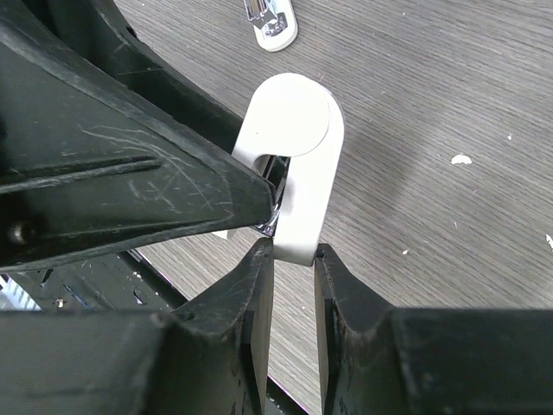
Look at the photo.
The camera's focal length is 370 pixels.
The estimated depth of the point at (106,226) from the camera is 11.9 cm.
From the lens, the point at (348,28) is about 24.1 cm away.
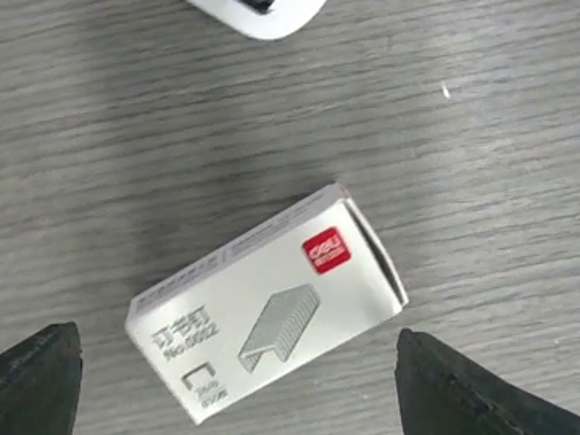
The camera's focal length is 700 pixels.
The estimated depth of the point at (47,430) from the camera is 12.2 cm.
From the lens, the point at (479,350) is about 17.9 cm away.
